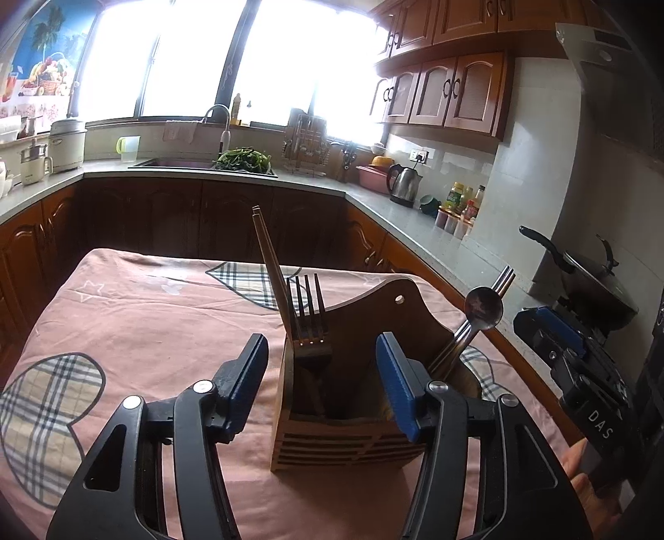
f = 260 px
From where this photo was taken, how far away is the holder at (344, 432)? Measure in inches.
The holder at (344, 432) has a depth from the camera of 5.6in.

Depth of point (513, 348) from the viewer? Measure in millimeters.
The camera sees point (513, 348) at a depth of 403mm.

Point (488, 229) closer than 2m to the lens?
yes

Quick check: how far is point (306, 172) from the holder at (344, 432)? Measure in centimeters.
Measured point to point, point (306, 172) and the holder at (344, 432) are 159.2cm apart.

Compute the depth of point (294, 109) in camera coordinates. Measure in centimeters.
In camera coordinates, point (294, 109) has a depth of 139.7cm.

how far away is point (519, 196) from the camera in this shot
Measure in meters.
The distance from the camera to point (519, 196) is 0.661m.

